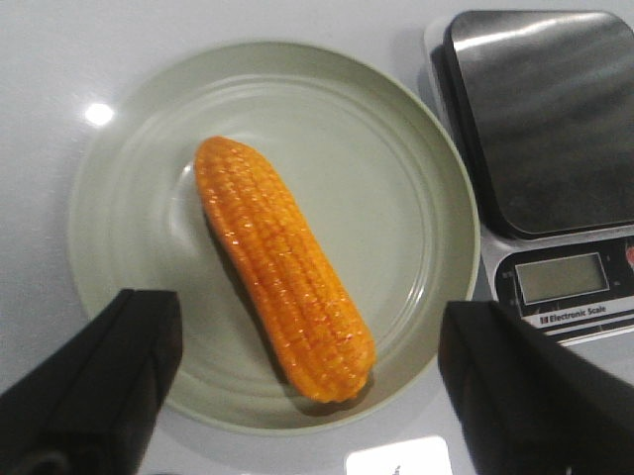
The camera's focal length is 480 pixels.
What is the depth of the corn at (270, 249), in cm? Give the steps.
Physical size ≈ 13.6 cm
Edges: (210, 138), (352, 397)
Size in the image = √((352 − 210)² + (397 − 138)²) = 295 px
Depth = focal length × physical size ÷ size in the image = 480 × 13.6 ÷ 295 = 22.1 cm
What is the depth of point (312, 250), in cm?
22.0
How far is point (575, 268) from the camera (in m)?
0.270
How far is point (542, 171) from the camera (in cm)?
26.8
